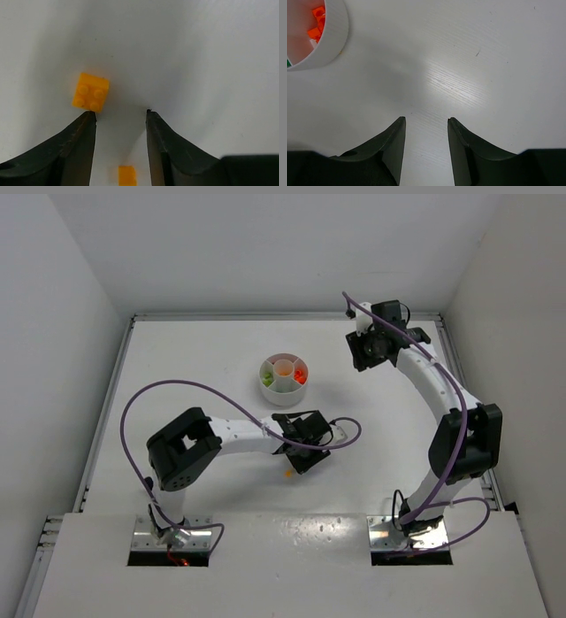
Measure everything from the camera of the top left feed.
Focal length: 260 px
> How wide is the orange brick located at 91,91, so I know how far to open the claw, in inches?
0.6 in.
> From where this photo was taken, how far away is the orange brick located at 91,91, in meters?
0.136 m.
